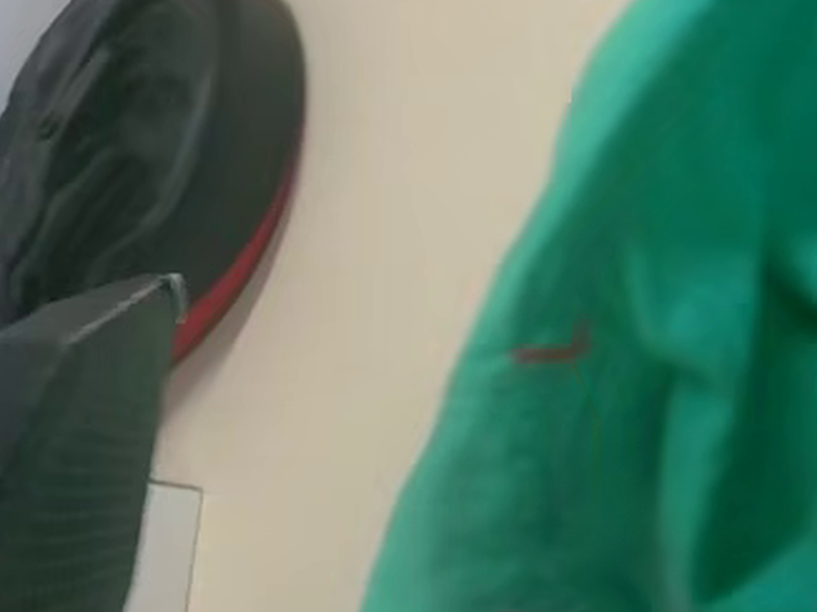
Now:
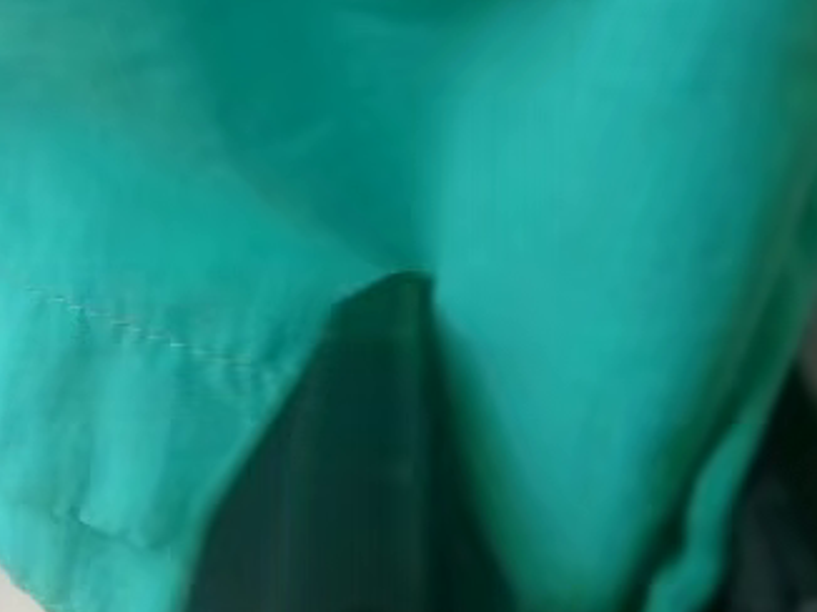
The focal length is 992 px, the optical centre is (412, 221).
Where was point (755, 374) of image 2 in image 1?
moved
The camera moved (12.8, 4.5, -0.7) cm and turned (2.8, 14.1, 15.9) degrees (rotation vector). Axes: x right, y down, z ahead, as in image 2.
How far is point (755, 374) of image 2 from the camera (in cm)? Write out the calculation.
Match in image 1: it moved, so can't triangulate
Depth by eye ~ 6.5 cm
